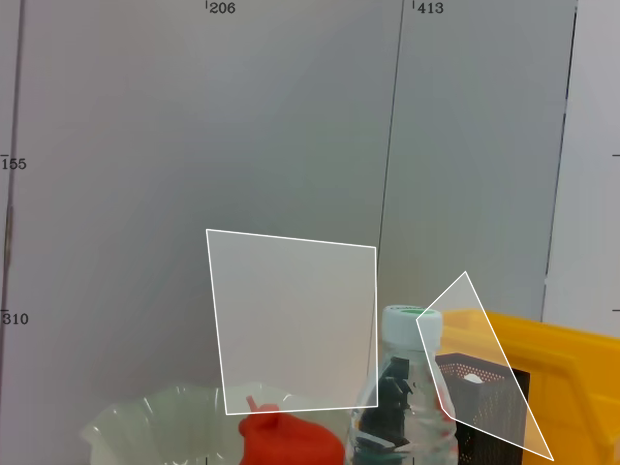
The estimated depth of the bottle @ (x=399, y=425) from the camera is 31.8 cm.
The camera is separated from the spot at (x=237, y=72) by 57.0 cm.
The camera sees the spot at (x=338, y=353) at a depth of 69.3 cm.
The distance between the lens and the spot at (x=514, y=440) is 49.5 cm.
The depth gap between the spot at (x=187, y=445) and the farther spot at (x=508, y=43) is 32.4 cm.
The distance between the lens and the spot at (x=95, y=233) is 49.8 cm.
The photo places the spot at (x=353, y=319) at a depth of 70.4 cm.
